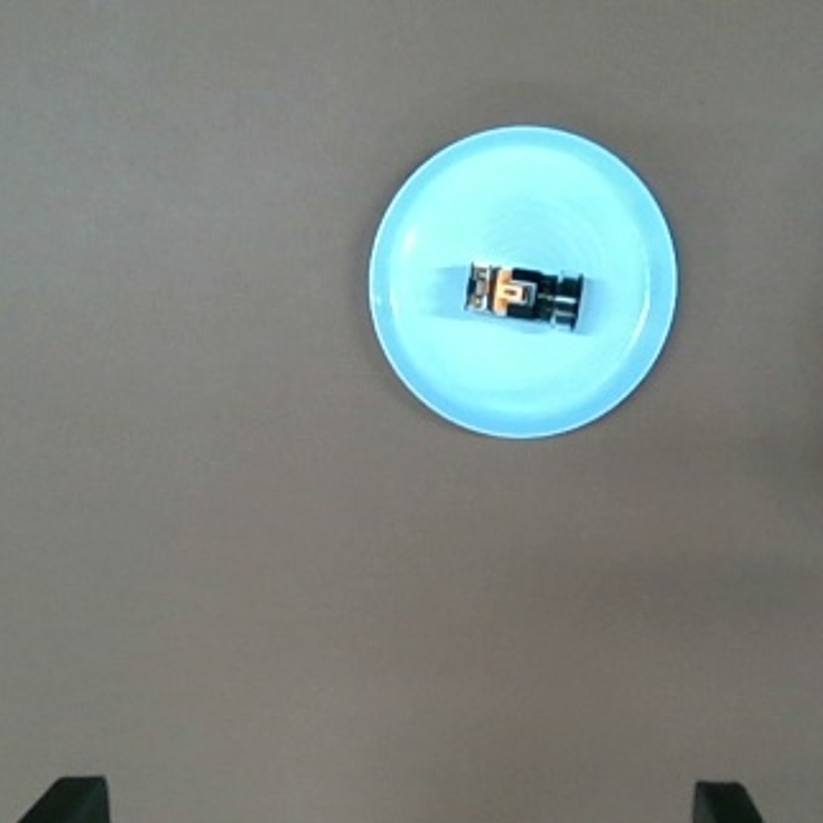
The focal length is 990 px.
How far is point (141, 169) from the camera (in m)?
0.603
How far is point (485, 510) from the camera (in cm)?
64.0
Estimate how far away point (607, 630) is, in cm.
65.4
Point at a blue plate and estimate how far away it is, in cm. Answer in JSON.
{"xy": [526, 197], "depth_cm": 59.9}
